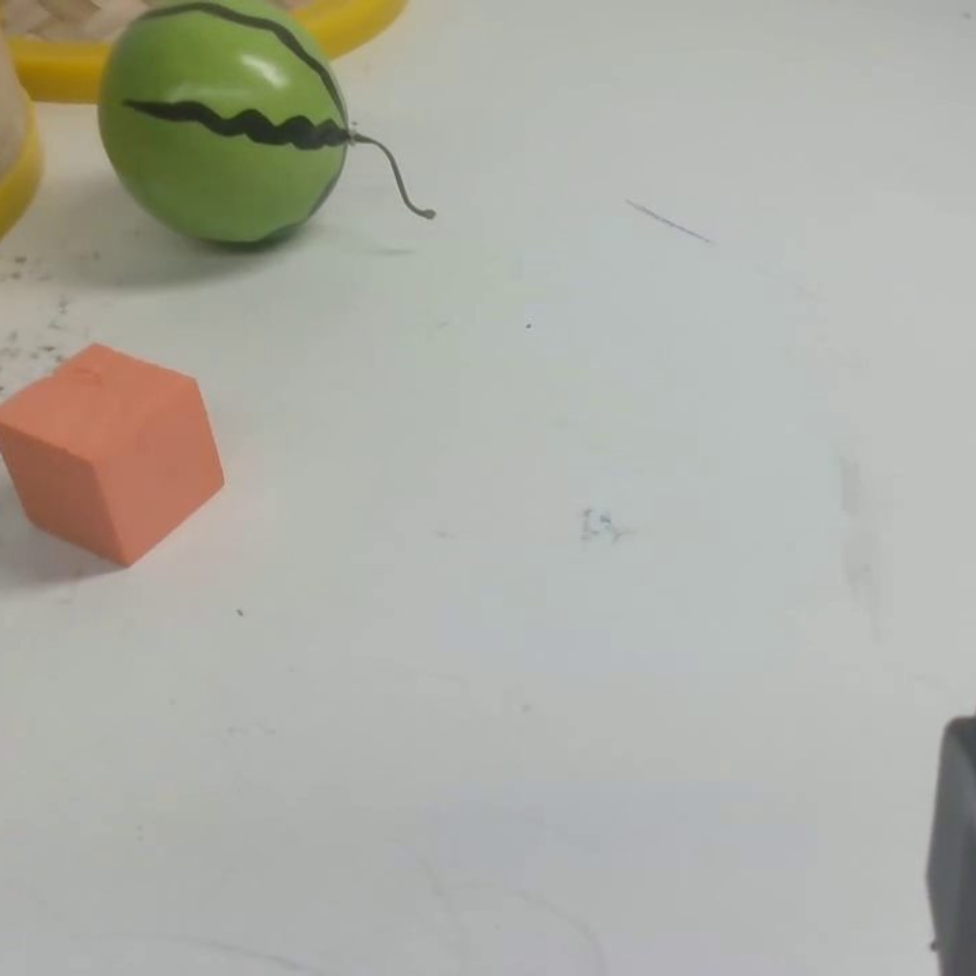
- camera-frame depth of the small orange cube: 29 cm
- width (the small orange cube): 5 cm
